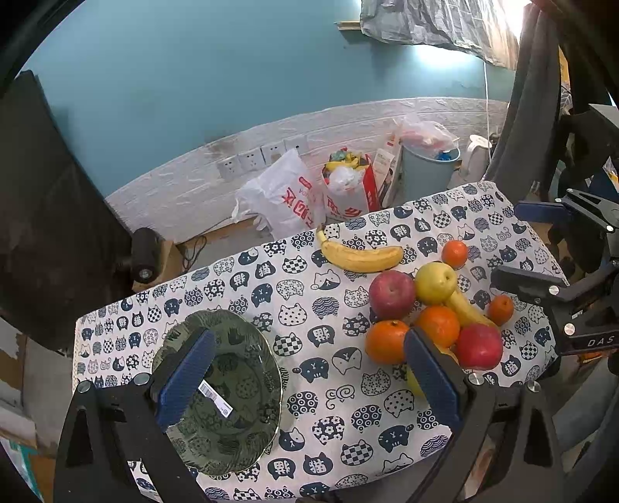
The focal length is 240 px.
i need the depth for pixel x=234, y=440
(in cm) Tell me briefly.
Looks like 25.5 centimetres.
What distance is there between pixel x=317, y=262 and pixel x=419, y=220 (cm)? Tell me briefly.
Around 20.9 centimetres.
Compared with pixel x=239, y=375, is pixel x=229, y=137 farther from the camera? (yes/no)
yes
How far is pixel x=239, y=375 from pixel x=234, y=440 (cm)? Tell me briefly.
Just about 10.3 centimetres.
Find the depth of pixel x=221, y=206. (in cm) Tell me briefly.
About 90.5 centimetres.
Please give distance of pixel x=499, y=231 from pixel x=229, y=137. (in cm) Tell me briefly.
Approximately 82.5 centimetres.
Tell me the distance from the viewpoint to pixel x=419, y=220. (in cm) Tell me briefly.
Roughly 41.0 centimetres.
